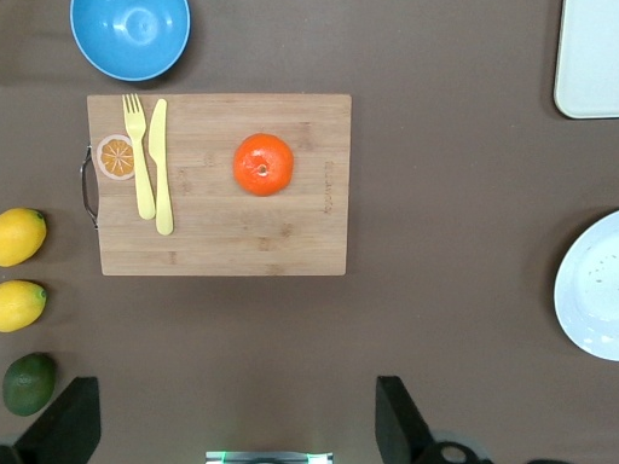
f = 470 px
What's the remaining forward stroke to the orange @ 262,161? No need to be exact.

39 cm or so.

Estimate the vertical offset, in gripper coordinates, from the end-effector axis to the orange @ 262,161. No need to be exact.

Go 8 cm up.

